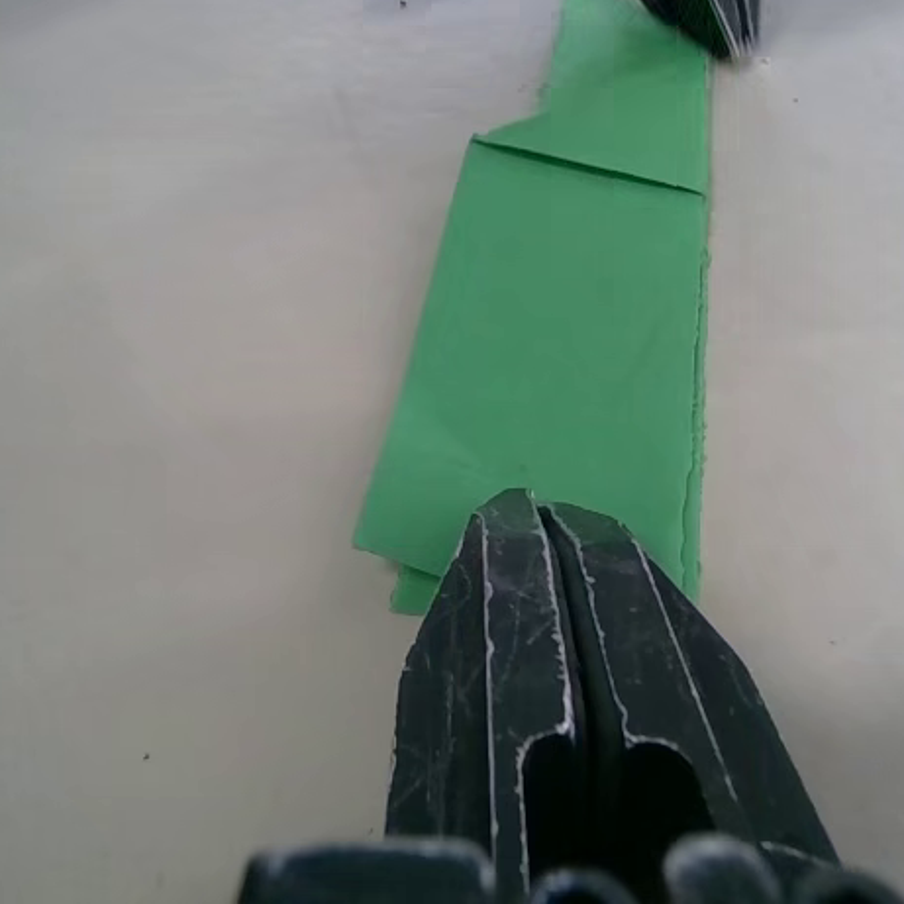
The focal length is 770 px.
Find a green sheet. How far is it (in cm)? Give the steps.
Location: (555, 359)
Edge pixels: (431, 290), (703, 297)
Size in pixels = √((703 − 431)² + (297 − 290)²) = 272 px
Actual size ≈ 4.3 cm
Distance = focal length × actual size ÷ size in pixels = 770 × 4.3 ÷ 272 = 12.2 cm
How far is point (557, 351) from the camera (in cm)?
11.6
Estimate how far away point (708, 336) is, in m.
0.116
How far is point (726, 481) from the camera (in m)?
0.106
